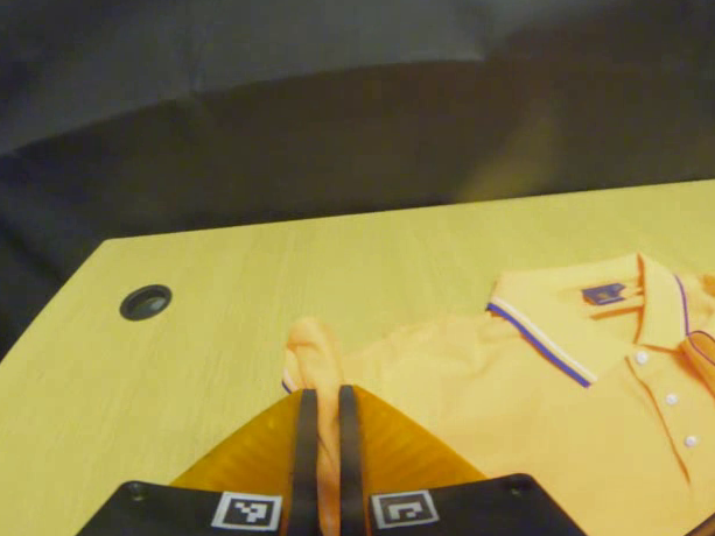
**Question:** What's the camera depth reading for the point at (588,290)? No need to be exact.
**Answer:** 10 inches

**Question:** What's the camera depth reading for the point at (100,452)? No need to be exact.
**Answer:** 7 inches

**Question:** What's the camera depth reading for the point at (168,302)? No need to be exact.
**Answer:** 12 inches

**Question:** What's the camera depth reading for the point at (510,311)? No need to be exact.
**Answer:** 10 inches

